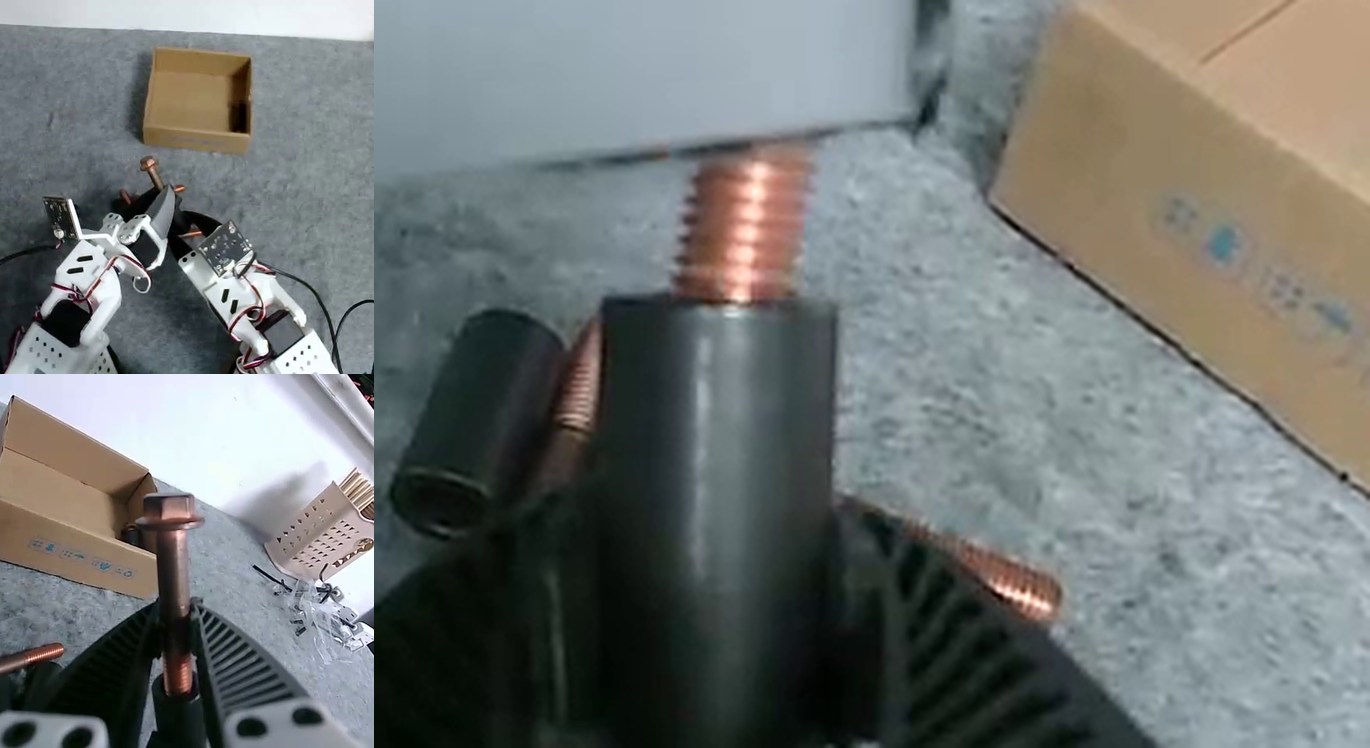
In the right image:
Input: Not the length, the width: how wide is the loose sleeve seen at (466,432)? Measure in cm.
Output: ~1.9 cm
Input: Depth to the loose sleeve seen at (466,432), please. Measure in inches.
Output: ~9.0 in
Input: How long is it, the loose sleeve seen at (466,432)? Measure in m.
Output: ~0.038 m
